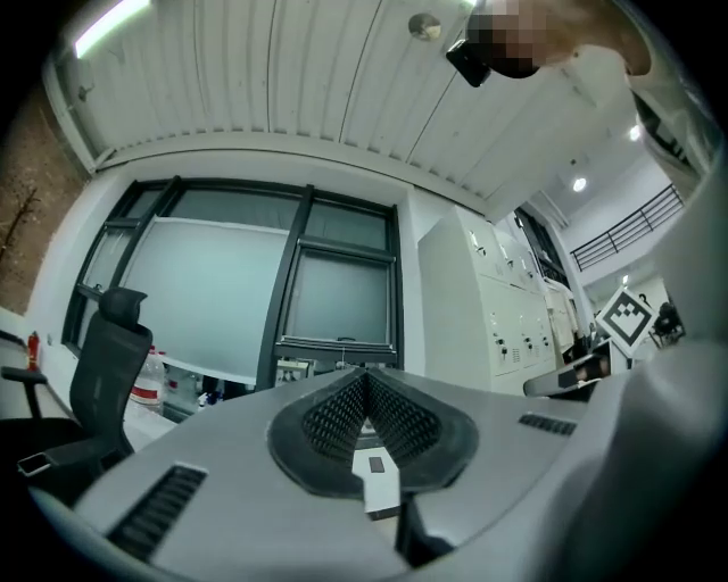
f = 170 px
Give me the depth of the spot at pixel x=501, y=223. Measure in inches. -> 79.6 in.
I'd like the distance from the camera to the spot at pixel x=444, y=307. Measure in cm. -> 83.4 cm.
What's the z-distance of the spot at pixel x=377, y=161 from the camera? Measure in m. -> 1.460 m.
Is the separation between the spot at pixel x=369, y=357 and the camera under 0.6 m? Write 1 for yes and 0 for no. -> 0
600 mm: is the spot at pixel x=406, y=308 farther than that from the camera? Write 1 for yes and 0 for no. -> 1
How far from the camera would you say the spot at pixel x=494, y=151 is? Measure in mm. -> 1238 mm.
